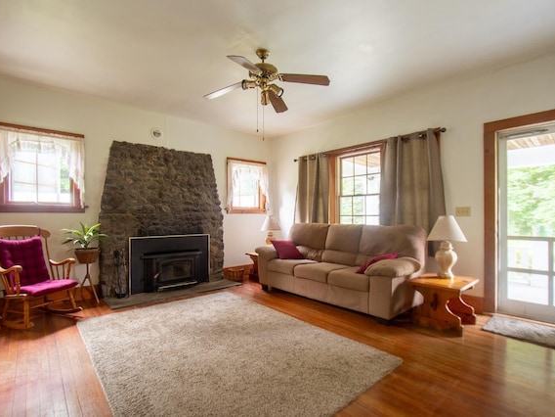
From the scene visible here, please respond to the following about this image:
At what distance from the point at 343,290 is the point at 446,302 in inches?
42.4

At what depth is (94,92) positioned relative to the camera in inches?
155

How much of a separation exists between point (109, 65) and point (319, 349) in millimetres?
3654

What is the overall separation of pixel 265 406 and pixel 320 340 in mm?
1012

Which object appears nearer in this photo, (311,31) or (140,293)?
(311,31)

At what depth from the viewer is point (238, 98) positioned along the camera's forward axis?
4030 mm

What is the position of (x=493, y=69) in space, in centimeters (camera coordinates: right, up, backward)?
(251, 160, -315)

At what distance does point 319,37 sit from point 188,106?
2500 millimetres

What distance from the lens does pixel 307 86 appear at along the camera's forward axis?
3650 mm

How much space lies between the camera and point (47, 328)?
9.99 ft

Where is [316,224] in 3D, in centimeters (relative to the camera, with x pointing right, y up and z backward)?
(66, -27, -468)

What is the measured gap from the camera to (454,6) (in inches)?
85.5

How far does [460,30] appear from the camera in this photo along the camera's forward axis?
2.46 m

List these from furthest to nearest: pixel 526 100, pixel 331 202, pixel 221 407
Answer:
pixel 331 202 > pixel 526 100 > pixel 221 407

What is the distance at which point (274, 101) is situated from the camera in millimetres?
2991

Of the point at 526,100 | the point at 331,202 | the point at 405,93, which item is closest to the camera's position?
the point at 526,100

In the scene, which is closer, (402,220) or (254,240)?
(402,220)

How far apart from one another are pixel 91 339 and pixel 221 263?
2.57 m

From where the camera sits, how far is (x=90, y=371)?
219 cm

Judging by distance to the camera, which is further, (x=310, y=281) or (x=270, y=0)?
(x=310, y=281)

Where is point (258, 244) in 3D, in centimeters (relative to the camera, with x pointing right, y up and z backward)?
(-39, -76, -593)

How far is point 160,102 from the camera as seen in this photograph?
424cm

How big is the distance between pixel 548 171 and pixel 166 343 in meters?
4.30
